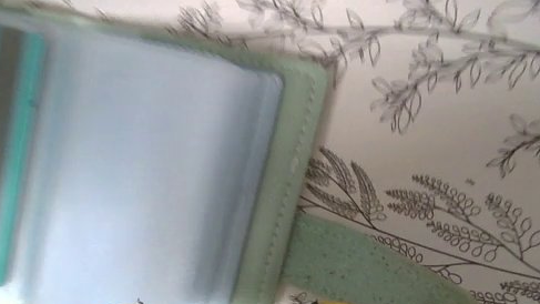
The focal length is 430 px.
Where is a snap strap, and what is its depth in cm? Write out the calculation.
Position in the image: (372, 275)
Endpoints: (287, 249), (475, 300)
Size in pixels = sqrt((475 - 287)^2 + (300 - 249)^2) = 195 px
True size: about 5.0 cm
Distance from the camera = focal length * true size / size in pixels = 430 * 5.0 / 195 = 11.0 cm
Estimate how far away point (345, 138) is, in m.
0.12
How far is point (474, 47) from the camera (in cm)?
10.8
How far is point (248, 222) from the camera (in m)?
0.12
